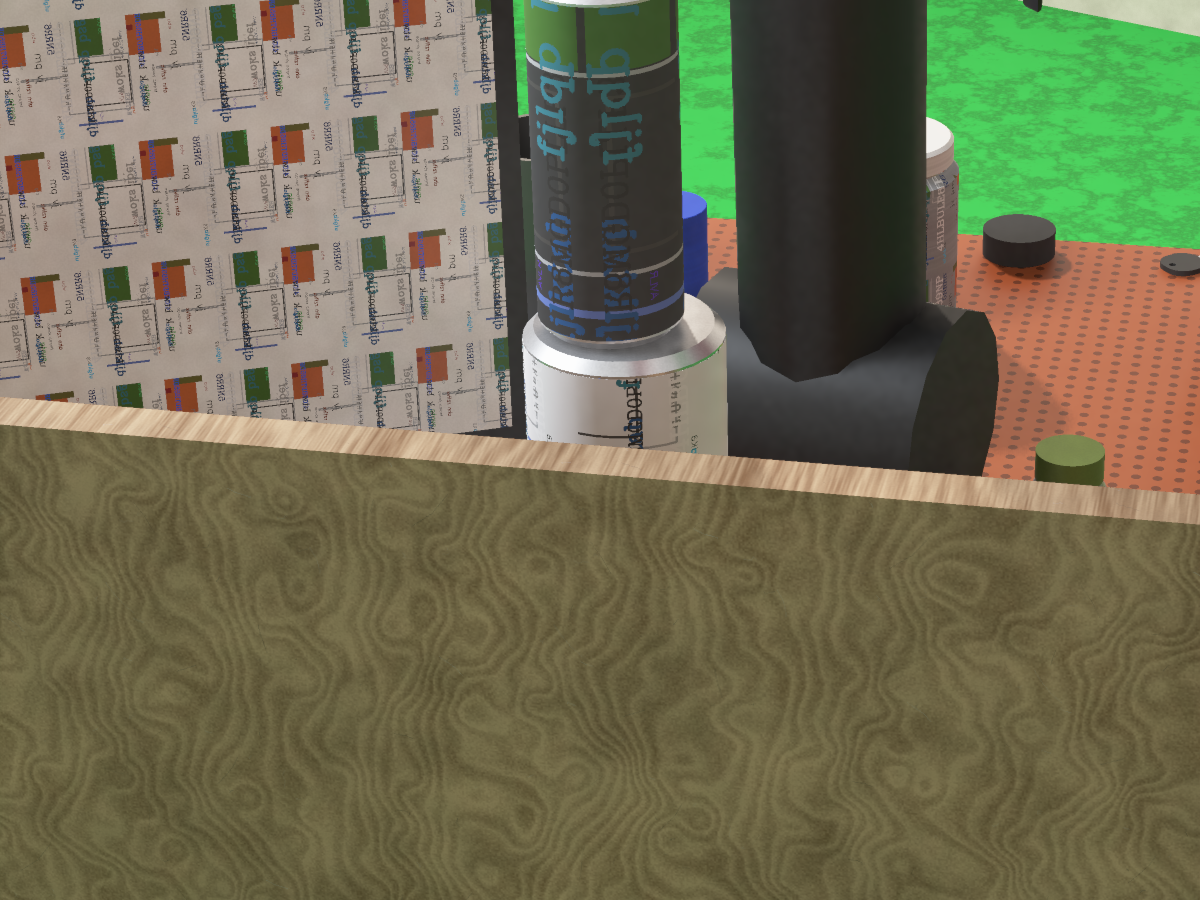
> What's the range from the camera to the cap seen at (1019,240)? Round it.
about 1.8 m
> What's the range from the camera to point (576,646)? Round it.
about 1.0 m
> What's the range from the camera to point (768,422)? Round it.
about 1.3 m
